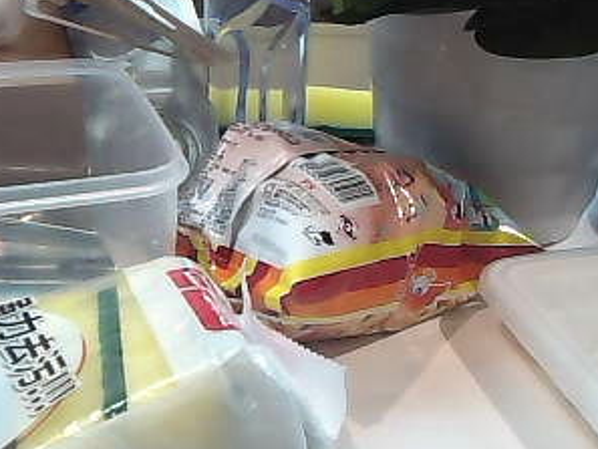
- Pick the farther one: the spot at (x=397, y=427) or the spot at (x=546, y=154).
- The spot at (x=546, y=154)
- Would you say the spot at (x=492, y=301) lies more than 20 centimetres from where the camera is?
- Yes
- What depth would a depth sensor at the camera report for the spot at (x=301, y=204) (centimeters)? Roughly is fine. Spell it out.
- Thirty-six centimetres
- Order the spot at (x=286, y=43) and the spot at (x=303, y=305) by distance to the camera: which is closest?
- The spot at (x=303, y=305)
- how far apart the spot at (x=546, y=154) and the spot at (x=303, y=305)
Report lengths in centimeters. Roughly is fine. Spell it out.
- Seventeen centimetres
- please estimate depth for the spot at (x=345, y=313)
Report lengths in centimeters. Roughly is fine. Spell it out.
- Thirty-seven centimetres
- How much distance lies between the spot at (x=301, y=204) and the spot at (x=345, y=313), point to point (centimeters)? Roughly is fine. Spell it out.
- Five centimetres
